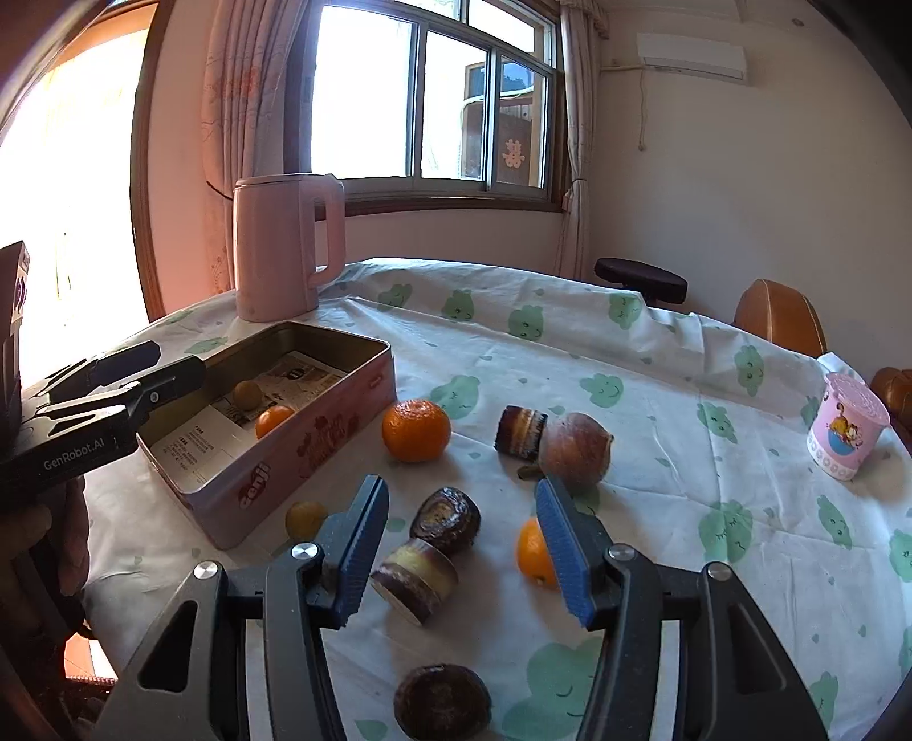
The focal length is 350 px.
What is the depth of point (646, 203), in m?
1.904
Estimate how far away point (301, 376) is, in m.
0.320
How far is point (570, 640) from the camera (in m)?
0.129
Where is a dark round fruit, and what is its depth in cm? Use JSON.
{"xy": [448, 521], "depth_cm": 16.5}
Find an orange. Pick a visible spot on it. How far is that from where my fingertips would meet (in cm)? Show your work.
Where the fingertips would meet: pixel (462, 489), depth ≈ 12.9 cm
Orange: pixel (416, 426), depth ≈ 21.8 cm
Forward = object depth - fingertip depth = 21.8 - 12.9 = 8.9 cm
Right of the fingertips ≈ -2.8 cm
Down from the fingertips ≈ -1.6 cm
Distance = √(forward² + right² + down²) = √(8.9² + (-2.8)² + (-1.6)²) = 9.5 cm
